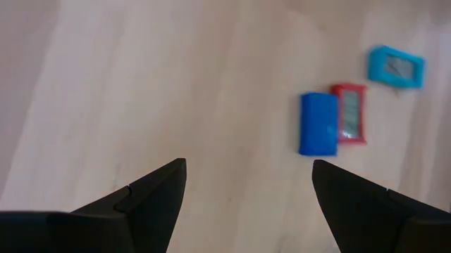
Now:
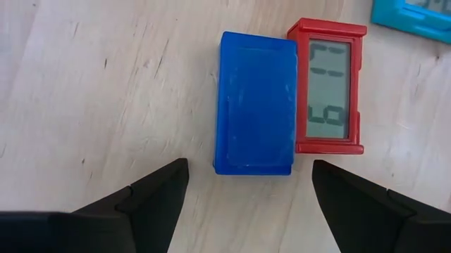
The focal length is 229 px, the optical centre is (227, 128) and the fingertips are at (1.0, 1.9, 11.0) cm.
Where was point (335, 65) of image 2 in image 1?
[352, 103]
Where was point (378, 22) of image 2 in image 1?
[371, 79]
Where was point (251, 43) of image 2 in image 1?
[320, 97]
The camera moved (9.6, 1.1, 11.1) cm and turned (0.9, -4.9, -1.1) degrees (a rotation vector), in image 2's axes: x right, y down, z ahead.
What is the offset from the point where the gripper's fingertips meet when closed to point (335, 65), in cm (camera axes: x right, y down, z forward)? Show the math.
In image 1: (352, 103)
Lens distortion: small
Corrected for the turn = (352, 103) rotated by (-0.9, 4.9, 1.1) degrees = (379, 108)
Parallax in x = 379 - 335 = 44 px
Pixels from centre = 379 - 227 = 152 px
Depth = (focal length × move right - pixels from centre × move ahead) / parallax = (229 × 9.6 - 152 × 11.1) / 44 = (2198.4 - 1687.2) / 44 = 511.2 / 44 = 11.6 cm
Right of the camera = (x - centre x) × depth / focal length = (335 - 227) × 11.6 / 229 = 5.5 cm
Down from the camera = (y - centre y) × depth / focal length = (65 - 128) × 11.6 / 229 = -3.2 cm
From the fingertips = (right, down, depth) - fingertips = (5.5, -3.2, 11.6) - (1.0, 1.9, 11.0) = (4.5, -5.1, 0.6) cm
Between the fingers? no
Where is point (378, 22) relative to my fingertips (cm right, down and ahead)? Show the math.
In image 1: (371, 79)
Lens distortion: small
Corrected for the turn = (371, 79) rotated by (-0.9, 4.9, 1.1) degrees = (400, 83)
Parallax in y = 83 - 22 = 61 px
Pixels from centre = 83 - 128 = -45 px
Depth = (focal length × move down - pixels from centre × move ahead) / parallax = (229 × 1.1 - (-45) × 11.1) / 61 = (251.9 - (-499.5)) / 61 = 751.4 / 61 = 12.3 cm
Right of the camera = (x - centre x) × depth / focal length = (378 - 227) × 12.3 / 229 = 8.1 cm
Down from the camera = (y - centre y) × depth / focal length = (22 - 128) × 12.3 / 229 = -5.7 cm
From the fingertips = (right, down, depth) - fingertips = (8.1, -5.7, 12.3) - (1.0, 1.9, 11.0) = (7.1, -7.6, 1.3) cm
Between the fingers? no
